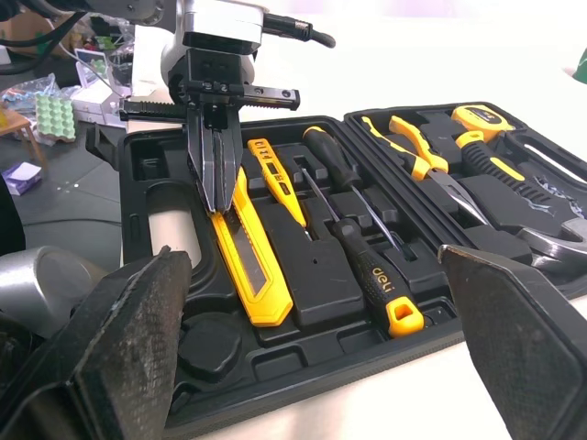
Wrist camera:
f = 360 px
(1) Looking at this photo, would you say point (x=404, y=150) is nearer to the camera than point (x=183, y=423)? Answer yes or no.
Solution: no
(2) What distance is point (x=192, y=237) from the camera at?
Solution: 9.2 inches
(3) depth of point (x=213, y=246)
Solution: 8.4 inches
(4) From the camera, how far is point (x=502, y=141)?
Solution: 12.9 inches
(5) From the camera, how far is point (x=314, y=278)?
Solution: 7.9 inches
